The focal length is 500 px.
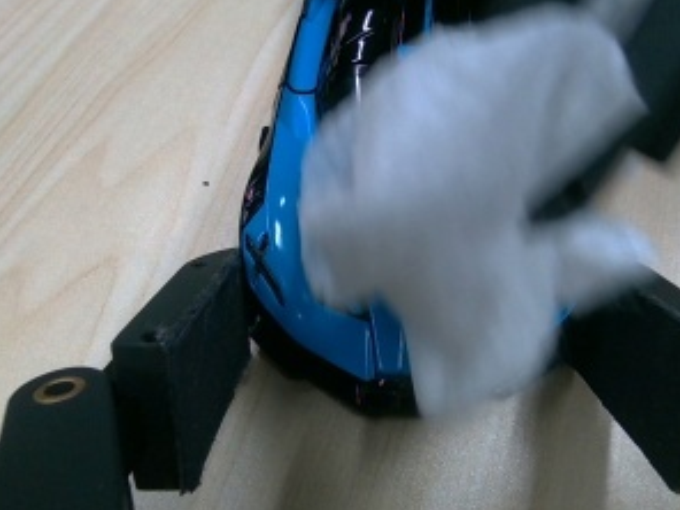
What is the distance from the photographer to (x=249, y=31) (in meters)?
0.156

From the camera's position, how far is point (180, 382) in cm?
6.4

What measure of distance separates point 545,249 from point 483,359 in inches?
0.73

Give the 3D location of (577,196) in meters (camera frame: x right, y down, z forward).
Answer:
(0.029, -0.007, 0.060)

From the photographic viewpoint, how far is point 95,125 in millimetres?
143

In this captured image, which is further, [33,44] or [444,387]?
[33,44]

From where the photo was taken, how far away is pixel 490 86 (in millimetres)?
57

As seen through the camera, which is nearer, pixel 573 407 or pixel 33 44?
pixel 573 407

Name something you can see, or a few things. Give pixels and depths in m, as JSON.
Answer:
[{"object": "white wipe", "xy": [453, 203], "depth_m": 0.060}]

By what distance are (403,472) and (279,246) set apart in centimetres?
5.0

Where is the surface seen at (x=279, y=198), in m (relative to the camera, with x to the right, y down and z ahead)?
(-0.010, -0.010, 0.087)

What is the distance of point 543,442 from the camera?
96 millimetres

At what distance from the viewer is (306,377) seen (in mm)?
88

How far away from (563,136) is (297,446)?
7.5cm

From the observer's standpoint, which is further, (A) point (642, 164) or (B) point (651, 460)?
(A) point (642, 164)

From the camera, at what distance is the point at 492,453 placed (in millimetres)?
95

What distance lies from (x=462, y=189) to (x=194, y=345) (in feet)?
0.135

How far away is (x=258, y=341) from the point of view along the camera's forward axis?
90mm
